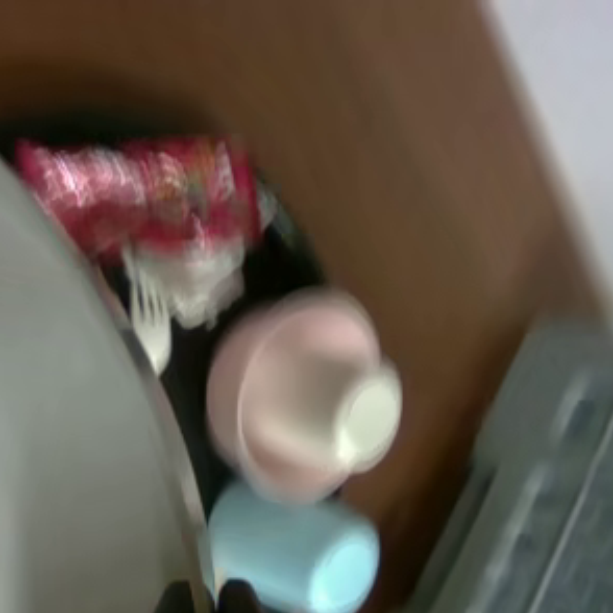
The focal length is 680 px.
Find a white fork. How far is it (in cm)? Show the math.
Position in the image: (146, 309)
Edge pixels: (137, 263), (163, 368)
Apparent size = sqrt((163 - 137)^2 + (368 - 263)^2) = 108 px
Real size ≈ 6.1 cm
Depth = focal length * real size / apparent size = 680 * 6.1 / 108 = 38.4 cm
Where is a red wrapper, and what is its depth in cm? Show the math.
Position in the image: (161, 194)
Edge pixels: (137, 143), (140, 243)
Apparent size = sqrt((140 - 137)^2 + (243 - 143)^2) = 100 px
Real size ≈ 5.2 cm
Depth = focal length * real size / apparent size = 680 * 5.2 / 100 = 35.4 cm
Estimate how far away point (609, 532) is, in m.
0.672
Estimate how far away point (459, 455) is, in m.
0.610
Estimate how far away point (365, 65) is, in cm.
47.0
